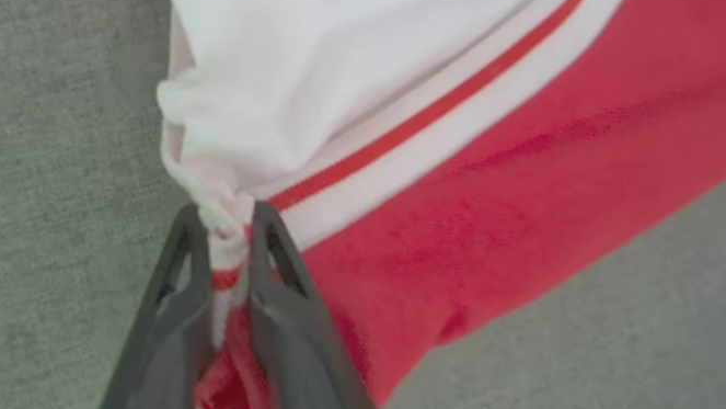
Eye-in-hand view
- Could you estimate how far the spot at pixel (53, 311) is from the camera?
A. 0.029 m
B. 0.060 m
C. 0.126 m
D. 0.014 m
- C
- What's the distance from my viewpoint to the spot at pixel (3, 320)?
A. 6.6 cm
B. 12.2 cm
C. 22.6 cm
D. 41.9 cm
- B
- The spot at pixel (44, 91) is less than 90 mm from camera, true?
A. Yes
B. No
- B
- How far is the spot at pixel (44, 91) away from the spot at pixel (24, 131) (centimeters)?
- 1.1 cm
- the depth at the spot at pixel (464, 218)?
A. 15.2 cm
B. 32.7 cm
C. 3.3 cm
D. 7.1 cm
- A
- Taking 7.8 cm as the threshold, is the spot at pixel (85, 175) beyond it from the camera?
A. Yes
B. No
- A
